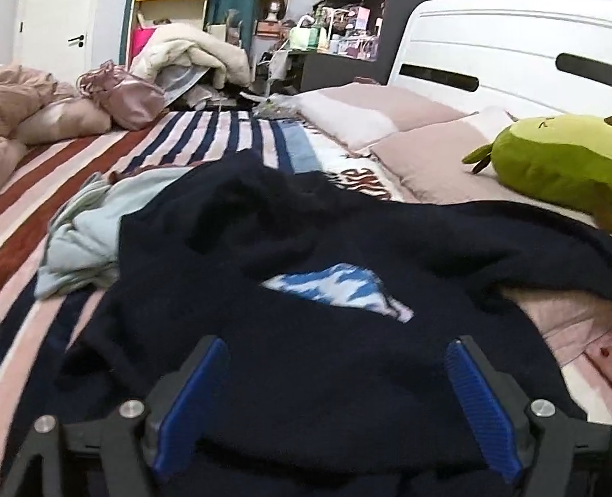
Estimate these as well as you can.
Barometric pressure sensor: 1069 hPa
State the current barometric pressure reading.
1069 hPa
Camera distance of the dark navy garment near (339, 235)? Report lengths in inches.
16.9
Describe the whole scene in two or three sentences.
A dark long-sleeved garment is spread out on a bed with striped bedding, with a pale garment beside it and pillows and a green plush toy near a white headboard. Two gripper fingers with blue pads reach in from the bottom of the view. Behind the bed are a white door, a pale bundle of bedding and a cluttered desk or dresser.
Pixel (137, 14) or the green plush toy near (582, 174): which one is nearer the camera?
green plush toy near (582, 174)
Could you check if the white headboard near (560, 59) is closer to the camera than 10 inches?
Nope.
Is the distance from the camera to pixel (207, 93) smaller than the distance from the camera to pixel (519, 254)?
Nope.
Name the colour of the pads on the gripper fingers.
Blue
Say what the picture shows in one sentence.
The picture shows a gripper facing a dark garment laid out on a bed in a cluttered bedroom.
